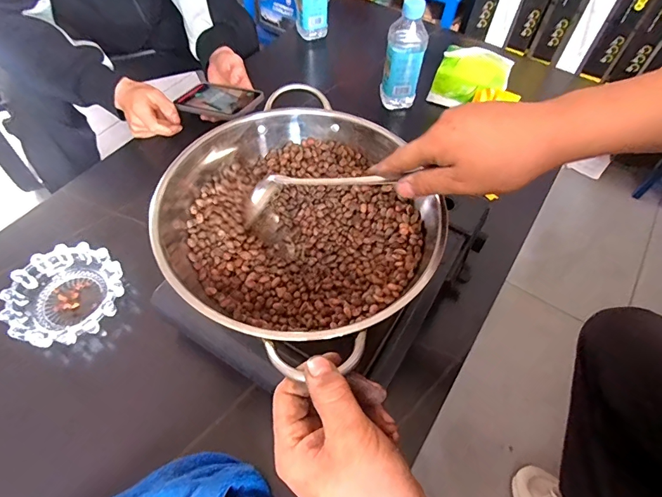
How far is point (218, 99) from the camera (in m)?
0.658
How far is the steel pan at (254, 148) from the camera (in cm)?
40.2
